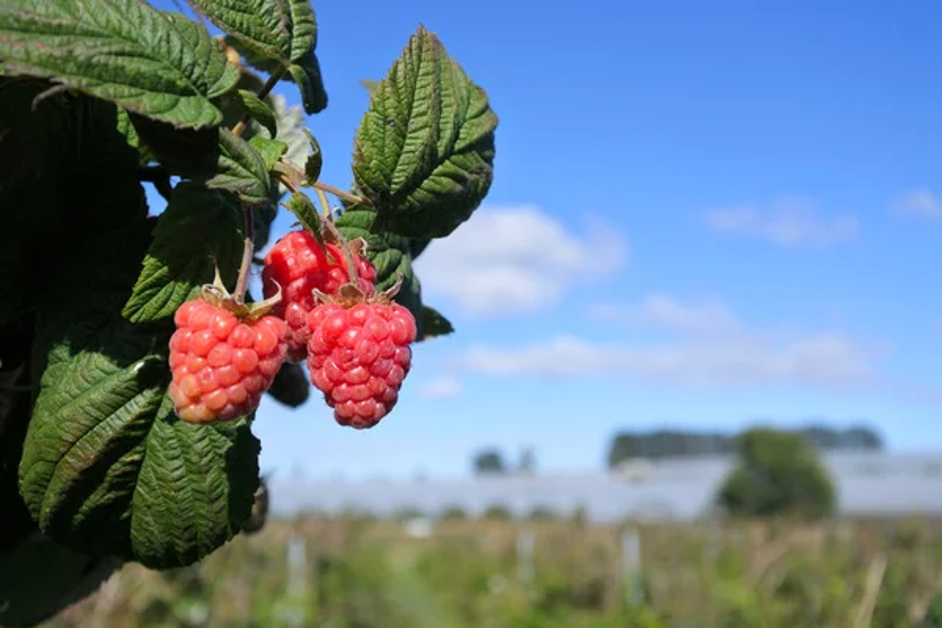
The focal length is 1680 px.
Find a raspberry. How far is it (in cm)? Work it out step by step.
Location: (306, 278)
Edges: (288, 358), (328, 242)
Size in pixels = √((328 - 288)² + (358 - 242)²) = 123 px
True size ≈ 2.3 cm
Distance = focal length × true size / size in pixels = 1680 × 2.3 / 123 = 31.4 cm
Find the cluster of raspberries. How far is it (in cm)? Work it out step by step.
Location: (294, 335)
Edges: (171, 363), (413, 319)
Size in pixels = √((413 - 171)² + (363 - 319)²) = 246 px
True size ≈ 4.4 cm
Distance = focal length × true size / size in pixels = 1680 × 4.4 / 246 = 30.0 cm
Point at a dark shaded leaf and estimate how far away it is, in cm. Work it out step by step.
Location: (187, 251)
Edges: (138, 322), (228, 193)
Size in pixels = √((228 - 138)² + (322 - 193)²) = 157 px
True size ≈ 2.9 cm
Distance = focal length × true size / size in pixels = 1680 × 2.9 / 157 = 31.0 cm
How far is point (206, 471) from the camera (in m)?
0.325
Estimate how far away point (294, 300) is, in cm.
31.2
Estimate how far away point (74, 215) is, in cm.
34.3
